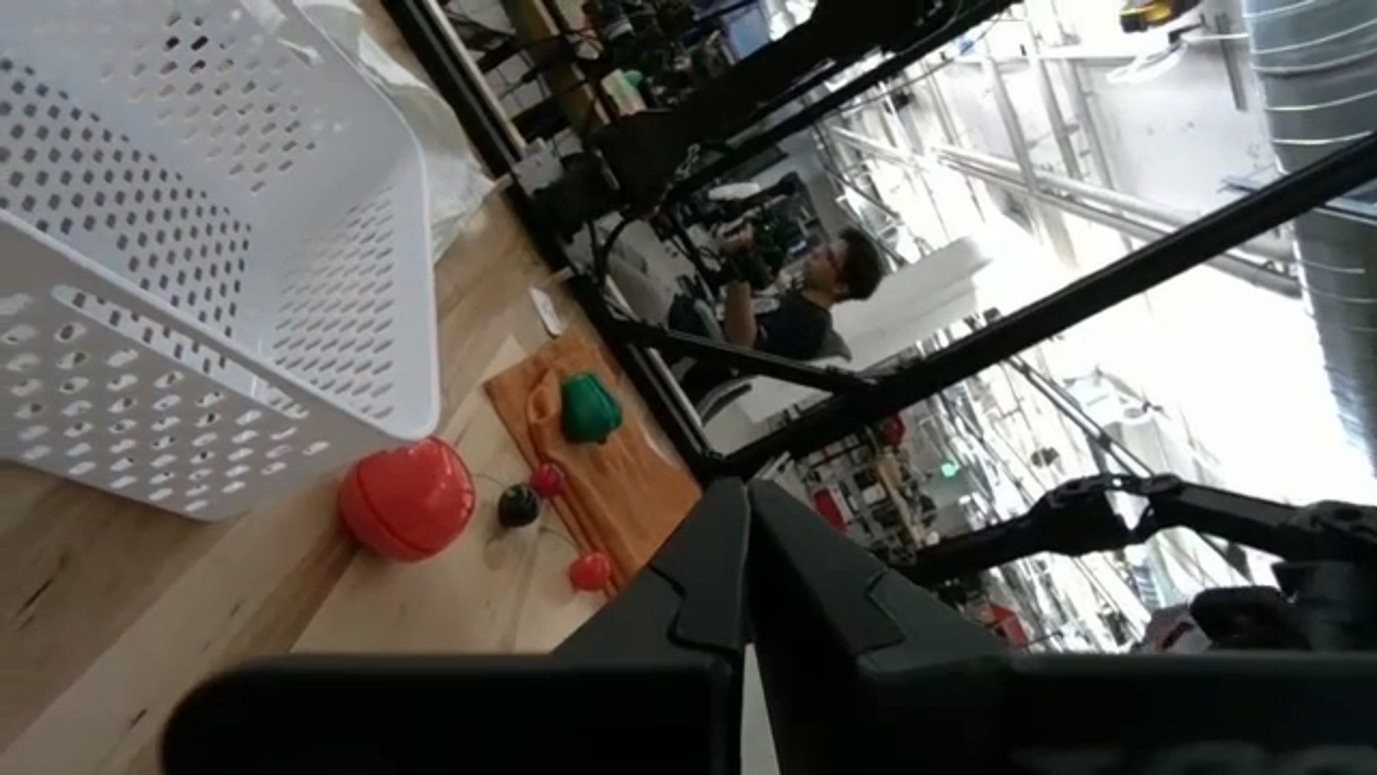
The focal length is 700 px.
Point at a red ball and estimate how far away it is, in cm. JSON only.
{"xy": [409, 485], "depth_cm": 29.1}
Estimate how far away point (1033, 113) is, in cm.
371.2
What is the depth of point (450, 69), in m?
0.683
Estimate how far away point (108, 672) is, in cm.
18.9
